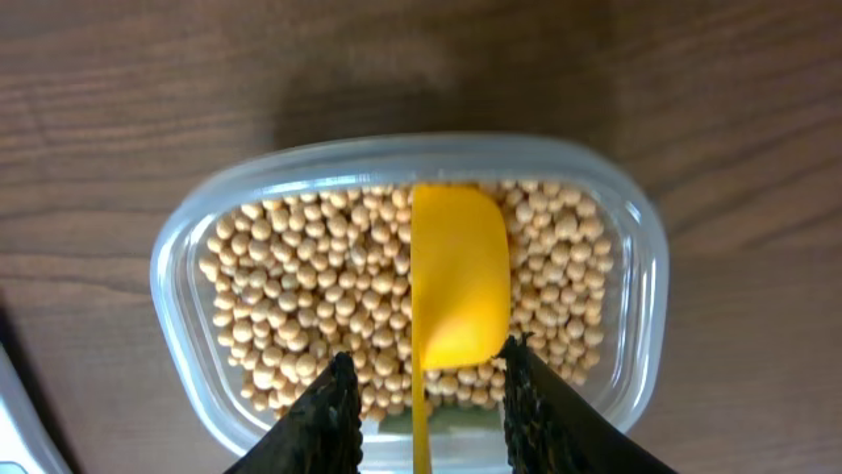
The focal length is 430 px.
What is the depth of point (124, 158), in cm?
19.5
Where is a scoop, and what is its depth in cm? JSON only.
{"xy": [461, 245], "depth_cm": 13.2}
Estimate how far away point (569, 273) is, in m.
0.147
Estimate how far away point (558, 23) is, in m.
0.167
